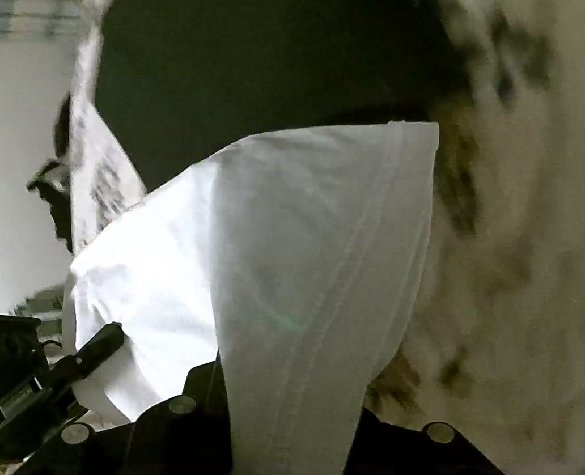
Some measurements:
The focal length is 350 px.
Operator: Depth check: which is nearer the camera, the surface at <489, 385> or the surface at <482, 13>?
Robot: surface at <482, 13>
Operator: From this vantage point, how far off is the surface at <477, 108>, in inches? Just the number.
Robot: 5.3
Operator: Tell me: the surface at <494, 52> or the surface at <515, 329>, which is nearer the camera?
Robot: surface at <494, 52>
